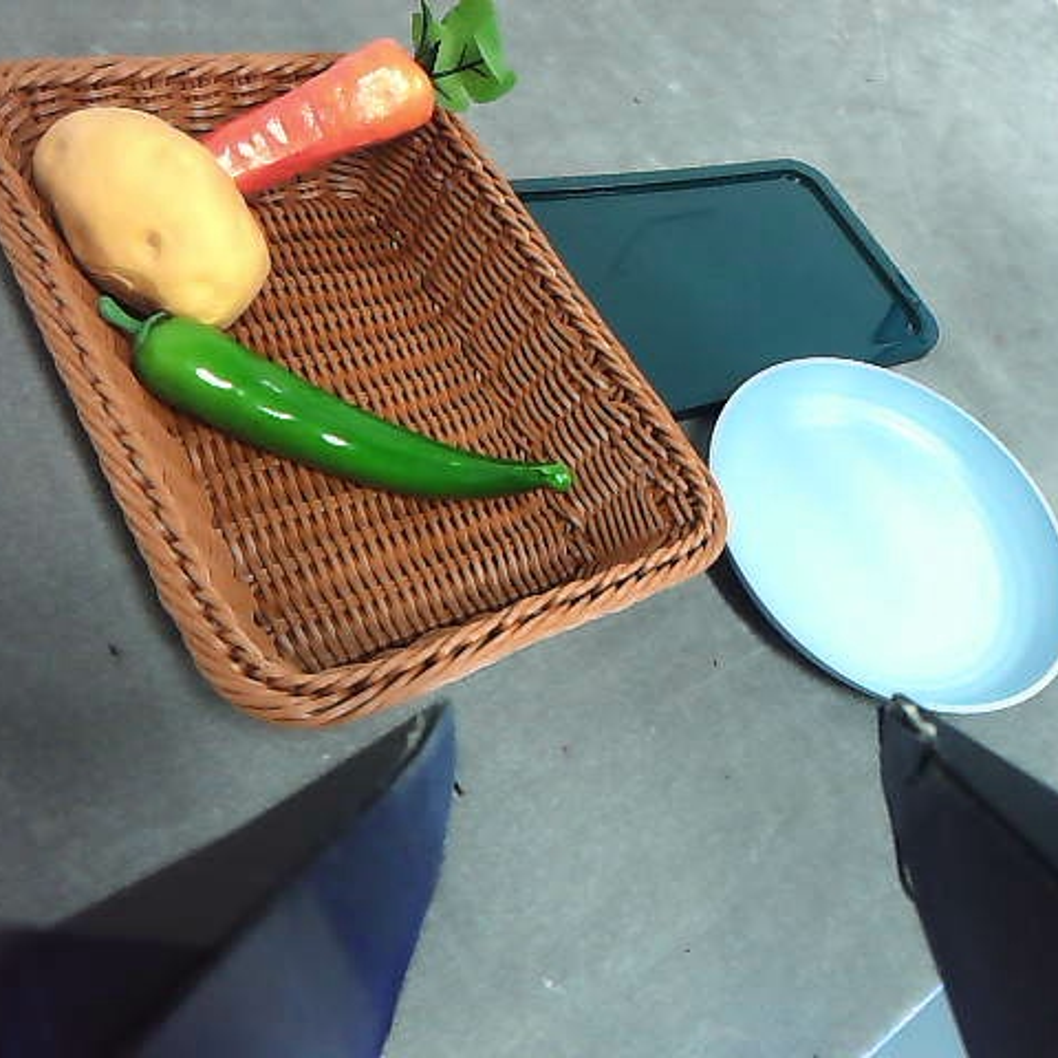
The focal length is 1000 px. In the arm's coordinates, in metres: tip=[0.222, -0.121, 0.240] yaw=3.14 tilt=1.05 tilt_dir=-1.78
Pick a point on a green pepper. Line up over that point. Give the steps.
Green pepper: pixel (336, 419)
Where the gripper would land: (427, 1057)
Offset right in the picture ≈ -0.068 m
Offset up in the picture ≈ 0.198 m
Picture right, in the arm's axes = (cos(yaw), sin(yaw)) = (cos(3.14), sin(3.14)) = (-1.000, 0.002)
Picture up, in the arm's axes = (-sin(yaw), cos(yaw)) = (-0.002, -1.000)
Move = offset right · picture right + offset up · picture up = -0.068 · (-1.000, 0.002) + 0.198 · (-0.002, -1.000) = (0.068, -0.198) m
Target = tip + move = (0.222, -0.121) + (0.068, -0.198) = (0.290, -0.319) m
Length of the move = √(0.068² + (-0.198)²) = 0.209 m
Lined up already (within 0.02 m)? 0.209 ≥ 0.02, so no
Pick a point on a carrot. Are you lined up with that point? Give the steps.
Carrot: pixel (314, 122)
Where the gripper would land: (427, 1057)
Offset right in the picture ≈ -0.104 m
Offset up in the picture ≈ 0.326 m
Picture right, in the arm's axes = (cos(yaw), sin(yaw)) = (cos(3.14), sin(3.14)) = (-1.000, 0.002)
Picture up, in the arm's axes = (-sin(yaw), cos(yaw)) = (-0.002, -1.000)
Move = offset right · picture right + offset up · picture up = -0.104 · (-1.000, 0.002) + 0.326 · (-0.002, -1.000) = (0.103, -0.326) m
Target = tip + move = (0.222, -0.121) + (0.103, -0.326) = (0.325, -0.447) m
Length of the move = √(0.103² + (-0.326)²) = 0.342 m
Lined up (within 0.02 m)? 0.342 ≥ 0.02, so no
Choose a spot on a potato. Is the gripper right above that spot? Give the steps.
Potato: pixel (153, 214)
Where the gripper would land: (427, 1057)
Offset right in the picture ≈ -0.141 m
Offset up in the picture ≈ 0.244 m
Picture right, in the arm's axes = (cos(yaw), sin(yaw)) = (cos(3.14), sin(3.14)) = (-1.000, 0.002)
Picture up, in the arm's axes = (-sin(yaw), cos(yaw)) = (-0.002, -1.000)
Move = offset right · picture right + offset up · picture up = -0.141 · (-1.000, 0.002) + 0.244 · (-0.002, -1.000) = (0.141, -0.244) m
Target = tip + move = (0.222, -0.121) + (0.141, -0.244) = (0.363, -0.365) m
Length of the move = √(0.141² + (-0.244)²) = 0.282 m
Lined up (within 0.02 m)? 0.282 ≥ 0.02, so no
